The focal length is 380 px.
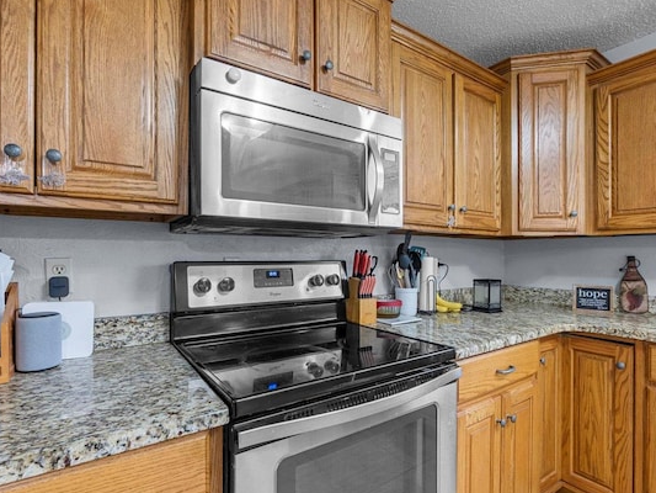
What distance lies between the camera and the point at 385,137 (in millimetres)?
1466

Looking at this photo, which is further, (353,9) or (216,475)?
(353,9)

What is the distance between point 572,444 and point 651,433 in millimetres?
341

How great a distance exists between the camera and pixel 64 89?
3.08 feet

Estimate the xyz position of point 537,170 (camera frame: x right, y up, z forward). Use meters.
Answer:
(1.13, 0.41, 2.05)

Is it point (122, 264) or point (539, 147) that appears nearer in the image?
point (122, 264)

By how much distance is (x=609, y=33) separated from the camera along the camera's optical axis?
2.07 meters

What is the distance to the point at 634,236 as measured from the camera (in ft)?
6.92

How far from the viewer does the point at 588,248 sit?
2.28m

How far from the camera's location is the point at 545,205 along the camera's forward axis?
2048mm

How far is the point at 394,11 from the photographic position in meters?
1.86

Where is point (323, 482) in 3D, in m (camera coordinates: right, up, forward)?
(-0.01, -0.59, 0.93)

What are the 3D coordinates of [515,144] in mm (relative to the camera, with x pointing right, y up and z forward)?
(1010, 548, 2060)

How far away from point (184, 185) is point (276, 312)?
0.64 metres

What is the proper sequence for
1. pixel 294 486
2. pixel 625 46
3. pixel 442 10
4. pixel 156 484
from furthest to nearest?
pixel 625 46 → pixel 442 10 → pixel 294 486 → pixel 156 484

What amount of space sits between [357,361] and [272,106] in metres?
0.83

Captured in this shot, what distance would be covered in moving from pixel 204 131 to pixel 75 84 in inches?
12.9

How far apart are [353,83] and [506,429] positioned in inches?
57.8

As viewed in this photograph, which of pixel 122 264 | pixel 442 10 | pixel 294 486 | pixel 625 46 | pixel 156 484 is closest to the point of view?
pixel 156 484

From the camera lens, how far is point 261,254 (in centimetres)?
160

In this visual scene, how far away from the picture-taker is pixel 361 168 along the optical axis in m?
1.39

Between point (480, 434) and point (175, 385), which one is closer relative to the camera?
point (175, 385)

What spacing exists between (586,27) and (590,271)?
1.33 metres
